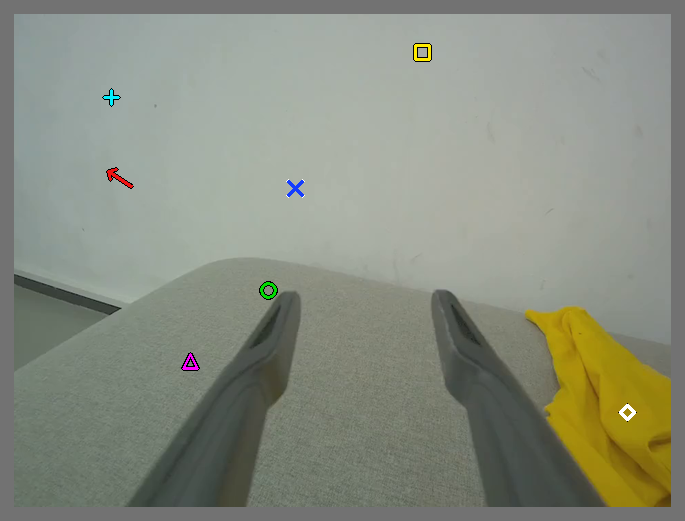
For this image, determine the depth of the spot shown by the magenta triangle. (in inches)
13
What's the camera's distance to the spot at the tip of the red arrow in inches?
32
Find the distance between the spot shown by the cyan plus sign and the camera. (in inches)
29
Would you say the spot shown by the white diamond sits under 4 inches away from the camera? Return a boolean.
false
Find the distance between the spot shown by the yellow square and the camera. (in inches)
19
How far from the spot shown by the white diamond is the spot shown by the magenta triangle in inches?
15
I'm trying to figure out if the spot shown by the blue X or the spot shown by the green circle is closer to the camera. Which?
spot shown by the green circle
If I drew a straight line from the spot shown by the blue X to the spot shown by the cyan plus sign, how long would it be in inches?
18
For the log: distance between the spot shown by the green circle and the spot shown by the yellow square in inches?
16
